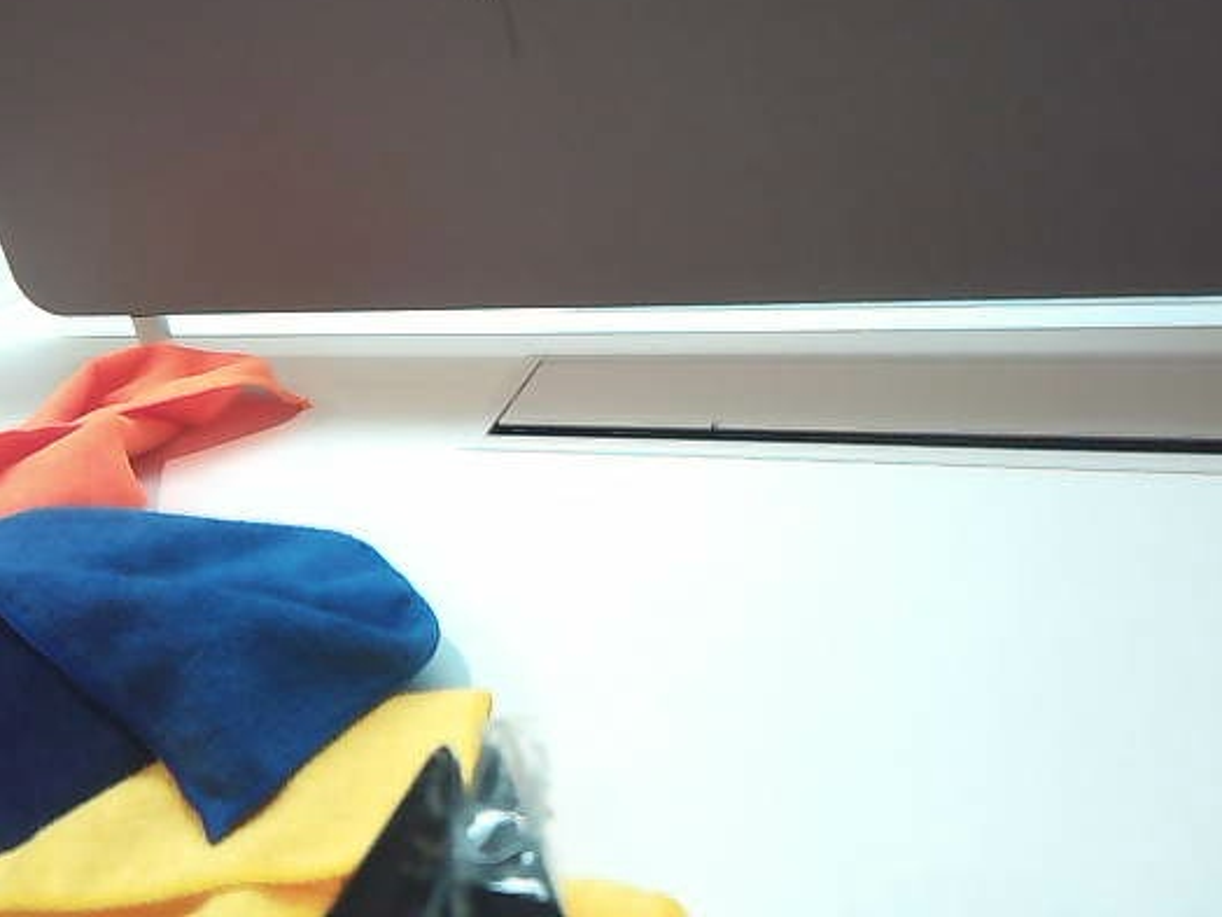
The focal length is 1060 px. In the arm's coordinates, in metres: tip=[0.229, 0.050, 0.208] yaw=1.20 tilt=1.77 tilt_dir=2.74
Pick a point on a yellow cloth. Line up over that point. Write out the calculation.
Yellow cloth: at (134, 852)
Where the gripper would land: below the image
Offset right in the image ~ -0.134 m
Offset up in the image ~ 0.148 m
Image right, in the arm's axes = (cos(yaw), sin(yaw)) = (cos(1.20), sin(1.20)) = (0.362, 0.932)
Image up, in the arm's axes = (-sin(yaw), cos(yaw)) = (-0.932, 0.362)
Move = offset right * image right + offset up * image up = -0.134 * (0.362, 0.932) + 0.148 * (-0.932, 0.362) = (-0.186, -0.071) m
Target = tip + move = (0.229, 0.050) + (-0.186, -0.071) = (0.043, -0.021) m
Length of the move = sqrt((-0.186)**2 + (-0.071)**2) = 0.199 m
Lined up already (within 0.02 m)? 0.199 >= 0.02, so no
